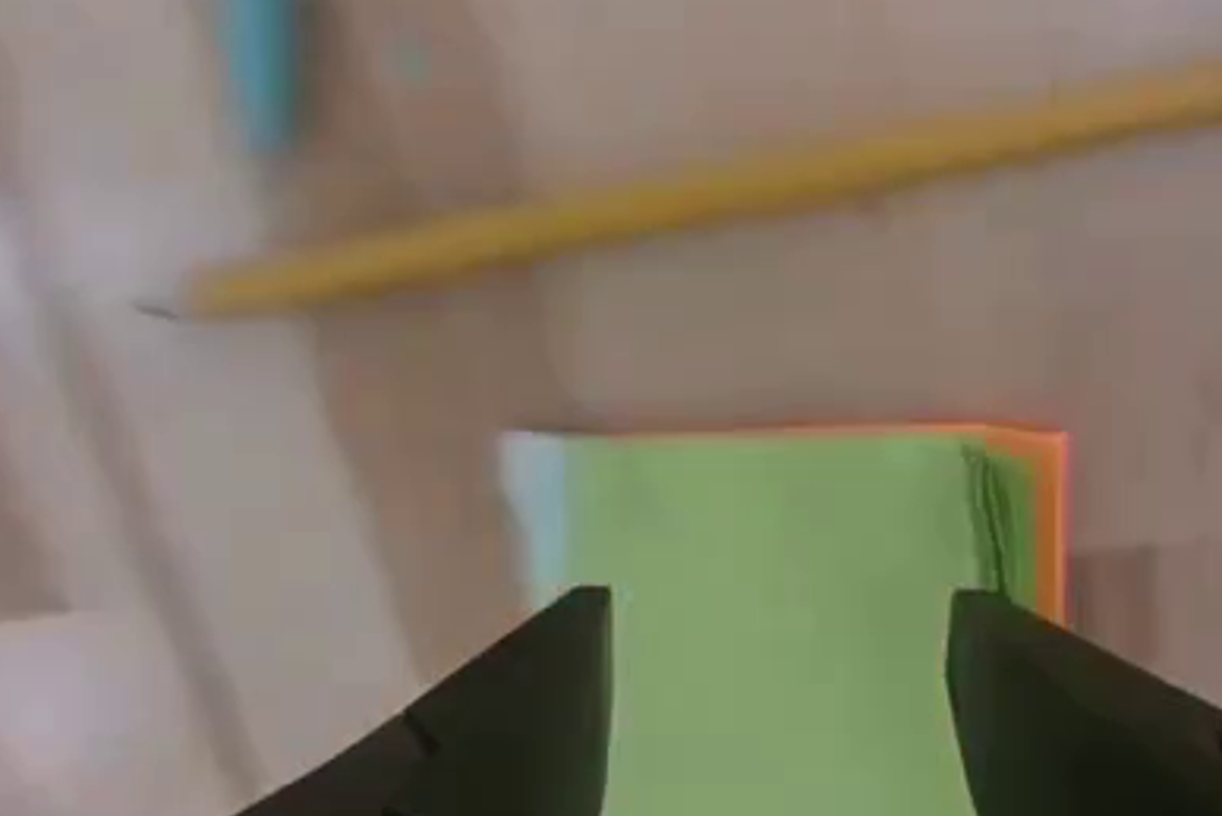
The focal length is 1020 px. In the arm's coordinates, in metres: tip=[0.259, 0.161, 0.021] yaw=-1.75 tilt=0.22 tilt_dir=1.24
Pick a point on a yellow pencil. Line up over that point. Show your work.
Yellow pencil: at (873, 162)
Spot straight below the gripper: (817, 509)
Gap right in the image ≈ 0.005 m
Gap up in the image ≈ 0.046 m
Image right, in the arm's axes = (cos(yaw), sin(yaw)) = (cos(-1.75), sin(-1.75)) = (-0.178, -0.984)
Image up, in the arm's axes = (-sin(yaw), cos(yaw)) = (0.984, -0.178)
Move = gap right × image right + gap up × image up = 0.005 × (-0.178, -0.984) + 0.046 × (0.984, -0.178) = (0.044, -0.013) m
Goal = tip + move = (0.259, 0.161) + (0.044, -0.013) = (0.303, 0.148) m
Distance to move = √(0.044² + (-0.013)²) = 0.046 m
Lined up before the move (within 0.02 m)? 0.046 ≥ 0.02, so no
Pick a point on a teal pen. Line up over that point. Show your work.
Teal pen: at (256, 4)
Spot straight below the gripper: (817, 509)
Gap right in the image ≈ -0.076 m
Gap up in the image ≈ 0.065 m
Image right, in the arm's axes = (cos(yaw), sin(yaw)) = (cos(-1.75), sin(-1.75)) = (-0.178, -0.984)
Image up, in the arm's axes = (-sin(yaw), cos(yaw)) = (0.984, -0.178)
Move = gap right × image right + gap up × image up = -0.076 × (-0.178, -0.984) + 0.065 × (0.984, -0.178) = (0.077, 0.063) m
Goal = tip + move = (0.259, 0.161) + (0.077, 0.063) = (0.336, 0.224) m
Distance to move = √(0.077² + 0.063²) = 0.099 m
Lined up before the move (within 0.02 m)? 0.099 ≥ 0.02, so no
